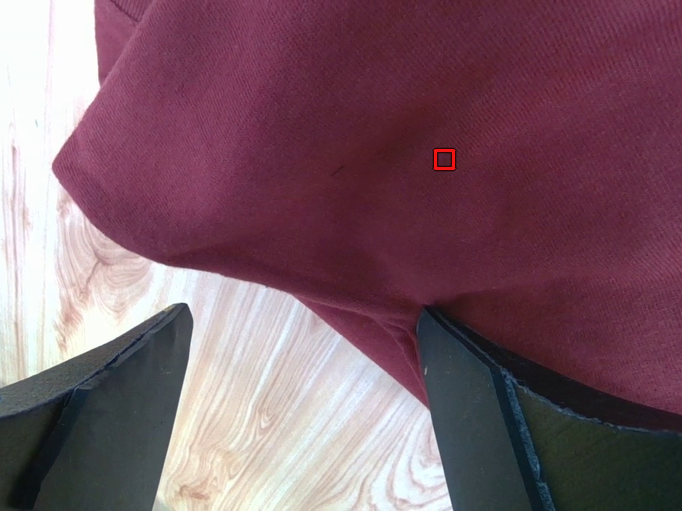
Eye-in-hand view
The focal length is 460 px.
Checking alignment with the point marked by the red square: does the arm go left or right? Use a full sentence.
For alignment with the point marked by the red square, the direction of travel is right.
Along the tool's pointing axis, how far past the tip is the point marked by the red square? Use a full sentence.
The forward distance from the fingertips along the approach axis to the point marked by the red square is 0.9 cm.
